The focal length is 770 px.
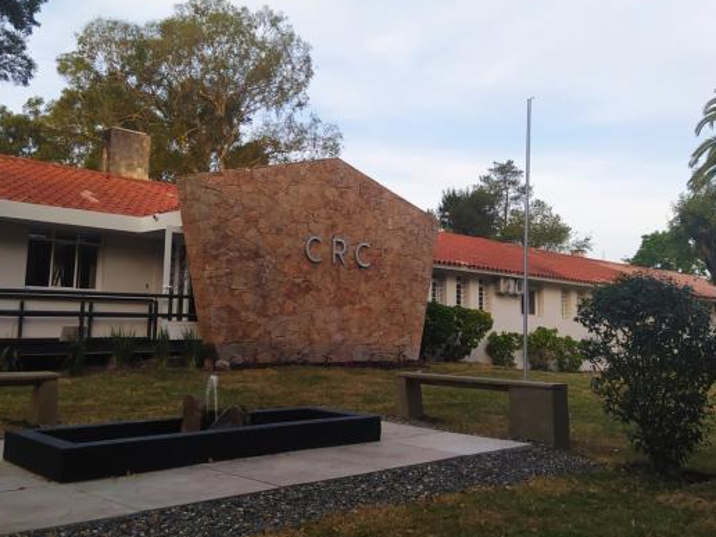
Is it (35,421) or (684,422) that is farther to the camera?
(35,421)

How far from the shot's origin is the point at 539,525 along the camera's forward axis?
5547mm

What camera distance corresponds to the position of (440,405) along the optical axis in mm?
11982

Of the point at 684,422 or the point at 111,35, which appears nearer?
the point at 684,422

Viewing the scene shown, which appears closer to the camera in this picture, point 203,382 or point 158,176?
point 203,382

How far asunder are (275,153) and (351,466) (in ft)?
94.0

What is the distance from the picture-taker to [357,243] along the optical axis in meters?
18.2

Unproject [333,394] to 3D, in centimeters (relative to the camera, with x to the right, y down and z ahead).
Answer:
(-40, 207, 1275)

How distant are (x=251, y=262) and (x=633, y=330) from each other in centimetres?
957

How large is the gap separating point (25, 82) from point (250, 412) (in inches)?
1036

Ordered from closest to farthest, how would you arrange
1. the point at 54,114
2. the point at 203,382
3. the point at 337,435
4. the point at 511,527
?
the point at 511,527 < the point at 337,435 < the point at 203,382 < the point at 54,114

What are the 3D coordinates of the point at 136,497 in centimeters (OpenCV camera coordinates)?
(-165, 170, 576)

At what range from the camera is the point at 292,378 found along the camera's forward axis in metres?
14.6

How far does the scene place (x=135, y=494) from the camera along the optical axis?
5.85 meters

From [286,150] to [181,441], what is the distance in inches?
1136

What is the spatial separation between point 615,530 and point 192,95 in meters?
31.0

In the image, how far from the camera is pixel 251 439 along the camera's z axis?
743 cm

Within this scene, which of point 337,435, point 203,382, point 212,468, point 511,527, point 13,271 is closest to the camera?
point 511,527

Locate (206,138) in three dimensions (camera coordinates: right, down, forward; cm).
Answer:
(-675, -579, 3379)

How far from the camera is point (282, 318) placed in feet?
53.8

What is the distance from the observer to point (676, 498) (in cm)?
652

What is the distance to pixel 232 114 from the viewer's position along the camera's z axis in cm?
3442

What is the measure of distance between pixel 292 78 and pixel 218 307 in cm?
2190
